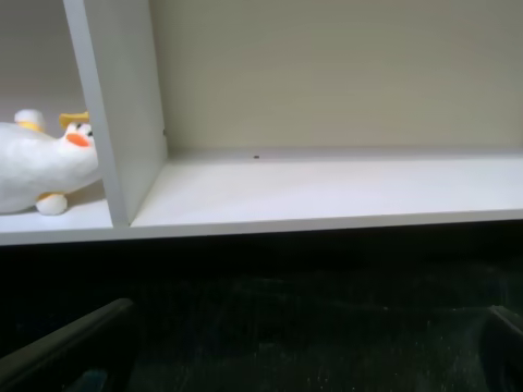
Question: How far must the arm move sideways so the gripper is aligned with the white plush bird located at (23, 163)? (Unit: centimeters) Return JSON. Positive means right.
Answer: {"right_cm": -23.2}

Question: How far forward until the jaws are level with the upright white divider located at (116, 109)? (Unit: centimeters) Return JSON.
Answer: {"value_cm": 20.3}

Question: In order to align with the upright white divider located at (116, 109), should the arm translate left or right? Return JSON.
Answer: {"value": "left"}

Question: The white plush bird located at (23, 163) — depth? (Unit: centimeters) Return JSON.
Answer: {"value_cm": 28.2}

